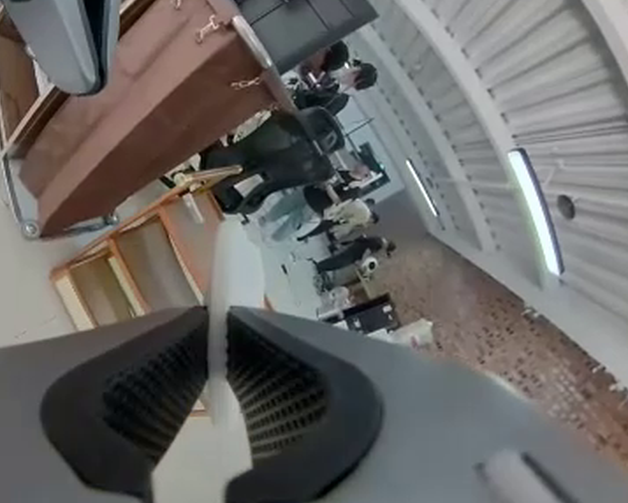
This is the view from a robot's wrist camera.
Question: Estimate how far from the lens the surface at (192, 320) is.
Answer: Approximately 10 cm

Question: I'd like to know the distance between the surface at (127, 29) and the surface at (442, 36).
Answer: Approximately 301 cm

Question: Give the depth of the surface at (442, 36) relative to the camera.
Answer: Approximately 218 cm

